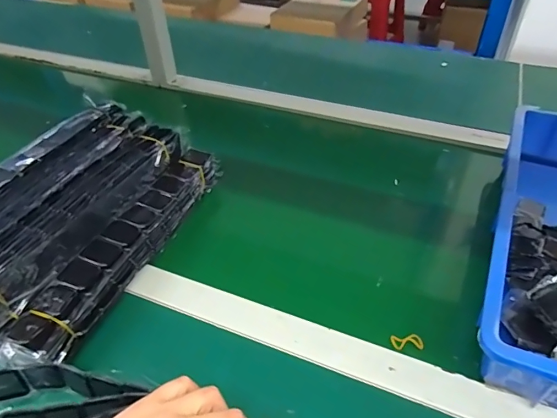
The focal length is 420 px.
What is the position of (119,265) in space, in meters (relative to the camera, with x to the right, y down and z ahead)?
(-0.173, 0.062, 0.457)

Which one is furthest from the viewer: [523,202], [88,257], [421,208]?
[421,208]

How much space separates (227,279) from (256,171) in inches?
6.91

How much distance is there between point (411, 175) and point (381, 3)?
1.969 metres

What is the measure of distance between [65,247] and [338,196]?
398mm

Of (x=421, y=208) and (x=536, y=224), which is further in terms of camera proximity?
(x=421, y=208)

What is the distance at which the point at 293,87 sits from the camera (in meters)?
1.011

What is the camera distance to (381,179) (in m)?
0.667

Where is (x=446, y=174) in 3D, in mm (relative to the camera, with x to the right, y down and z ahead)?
(256, -53, 640)

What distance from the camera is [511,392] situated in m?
0.382

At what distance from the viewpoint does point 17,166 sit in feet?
1.654

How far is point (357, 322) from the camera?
639mm

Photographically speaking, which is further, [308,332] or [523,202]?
[523,202]

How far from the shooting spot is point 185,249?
63.7cm

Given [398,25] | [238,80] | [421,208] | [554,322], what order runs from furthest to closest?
1. [398,25]
2. [238,80]
3. [421,208]
4. [554,322]

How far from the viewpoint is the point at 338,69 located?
3.283 feet

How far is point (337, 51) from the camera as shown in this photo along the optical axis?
38.80 inches

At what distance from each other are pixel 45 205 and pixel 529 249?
1.793 feet

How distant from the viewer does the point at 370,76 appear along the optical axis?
39.34 inches

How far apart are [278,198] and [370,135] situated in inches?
7.13

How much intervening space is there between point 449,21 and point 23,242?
251.3 cm

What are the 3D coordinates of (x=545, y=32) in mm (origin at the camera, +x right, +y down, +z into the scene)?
(717, -475, 1131)

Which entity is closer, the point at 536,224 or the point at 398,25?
the point at 536,224
